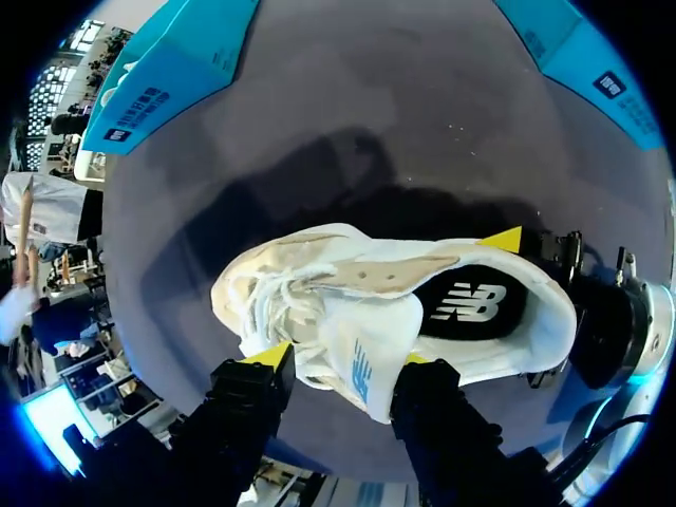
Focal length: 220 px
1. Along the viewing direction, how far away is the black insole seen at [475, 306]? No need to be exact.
The camera is 14 cm from the black insole seen at [475, 306].
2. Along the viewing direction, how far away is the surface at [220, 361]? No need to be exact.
The camera is 27 cm from the surface at [220, 361].
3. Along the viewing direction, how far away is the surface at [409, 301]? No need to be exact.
The camera is 8 cm from the surface at [409, 301].
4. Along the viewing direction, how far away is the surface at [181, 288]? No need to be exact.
The camera is 27 cm from the surface at [181, 288].
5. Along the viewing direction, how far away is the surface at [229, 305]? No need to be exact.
The camera is 17 cm from the surface at [229, 305].
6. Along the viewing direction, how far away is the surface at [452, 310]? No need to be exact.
The camera is 15 cm from the surface at [452, 310].
